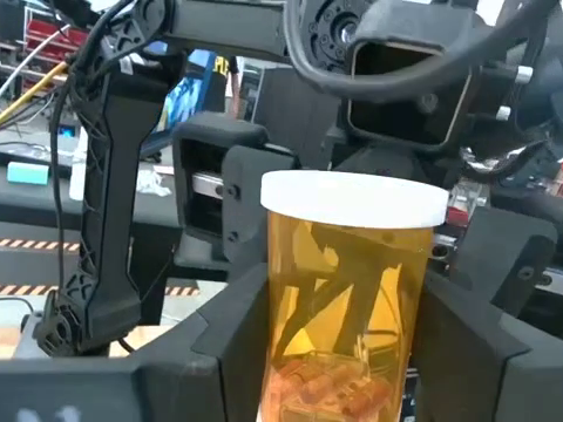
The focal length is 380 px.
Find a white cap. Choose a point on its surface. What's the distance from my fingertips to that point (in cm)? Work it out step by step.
Where the fingertips would meet: at (337, 281), depth ~ 11.0 cm
White cap: at (352, 199), depth ~ 7.4 cm
Forward = object depth - fingertip depth = 7.4 - 11.0 = -3.6 cm
Right of the fingertips ~ 0.0 cm
Down from the fingertips ~ -2.2 cm
Total distance = sqrt(forward**2 + right**2 + down**2) = sqrt((-3.6)**2 + 0.0**2 + (-2.2)**2) = 4.2 cm
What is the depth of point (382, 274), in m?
0.08
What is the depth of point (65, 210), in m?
0.65
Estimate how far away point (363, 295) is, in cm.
7.9
